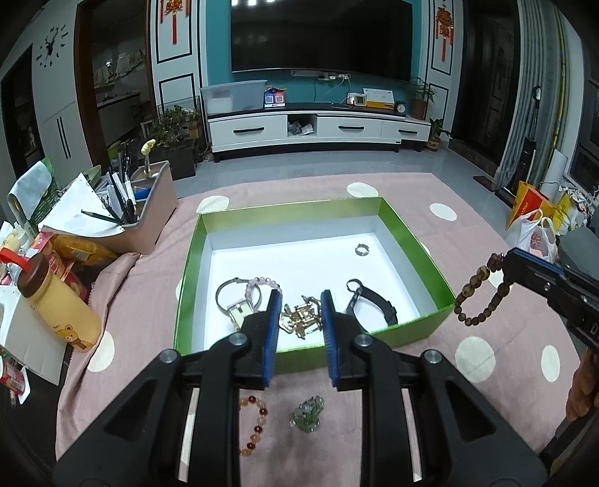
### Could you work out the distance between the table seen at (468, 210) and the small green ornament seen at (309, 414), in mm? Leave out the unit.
554

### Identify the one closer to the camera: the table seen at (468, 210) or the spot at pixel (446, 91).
table seen at (468, 210)

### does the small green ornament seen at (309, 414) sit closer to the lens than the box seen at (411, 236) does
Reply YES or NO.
YES

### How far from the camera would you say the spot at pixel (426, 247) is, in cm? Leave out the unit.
35.9

